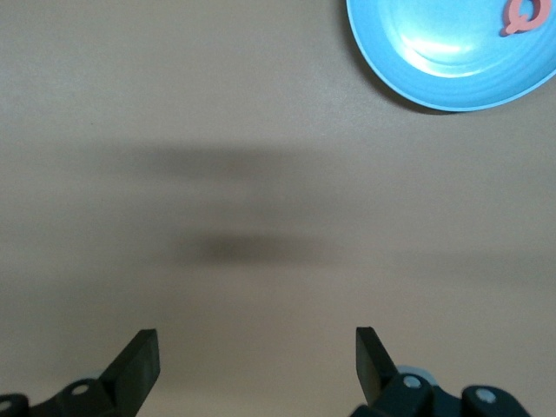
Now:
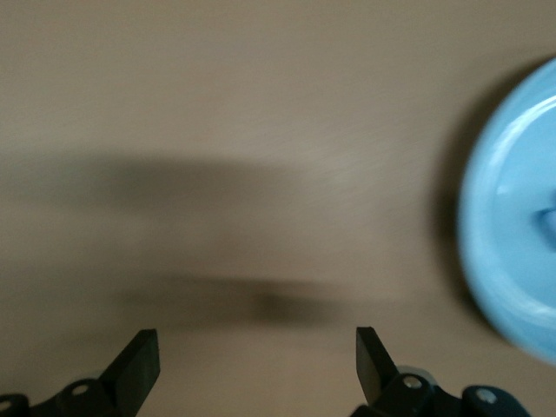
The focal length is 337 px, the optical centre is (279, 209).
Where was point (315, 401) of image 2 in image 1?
[263, 156]
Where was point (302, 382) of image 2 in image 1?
[253, 142]
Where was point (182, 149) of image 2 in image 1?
out of view
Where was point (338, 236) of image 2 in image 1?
[270, 27]
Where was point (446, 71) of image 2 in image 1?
out of view
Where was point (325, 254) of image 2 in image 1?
[261, 42]
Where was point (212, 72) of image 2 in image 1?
out of view
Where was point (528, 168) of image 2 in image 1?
out of view
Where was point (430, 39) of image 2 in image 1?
out of view
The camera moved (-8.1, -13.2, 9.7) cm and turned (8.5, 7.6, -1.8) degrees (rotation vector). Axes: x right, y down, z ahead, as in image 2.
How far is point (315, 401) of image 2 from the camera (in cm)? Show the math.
Match in image 1: (263, 156)
Lens distortion: small
Without the rotation = (263, 156) rotated by (-8.5, -7.6, 1.8) degrees = (219, 205)
Shift in y = 205 - 401 = -196 px
Pixels from centre = 205 - 209 = -4 px
Depth = (focal length * move down - pixels from centre * move ahead) / shift = (337 * (-13.2) - (-4) * 9.7) / (-196) = (-4448.4 - (-38.8)) / (-196) = -4409.6 / (-196) = 22.5 cm
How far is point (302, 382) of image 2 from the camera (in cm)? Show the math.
Match in image 1: (253, 142)
Lens distortion: small
Without the rotation = (253, 142) rotated by (-8.5, -7.6, 1.8) degrees = (209, 191)
Shift in y = 191 - 382 = -191 px
Pixels from centre = 191 - 209 = -18 px
Depth = (focal length * move down - pixels from centre * move ahead) / shift = (337 * (-13.2) - (-18) * 9.7) / (-191) = (-4448.4 - (-174.6)) / (-191) = -4273.8 / (-191) = 22.4 cm
